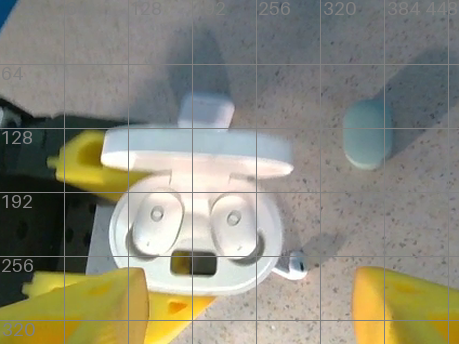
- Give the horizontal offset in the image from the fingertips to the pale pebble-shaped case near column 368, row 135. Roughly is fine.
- Right 10 cm
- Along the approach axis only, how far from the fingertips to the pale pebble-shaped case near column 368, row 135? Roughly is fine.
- Approx. 25 cm
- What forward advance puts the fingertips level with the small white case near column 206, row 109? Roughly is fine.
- Approx. 32 cm
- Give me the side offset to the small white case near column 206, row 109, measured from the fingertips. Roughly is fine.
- Left 4 cm
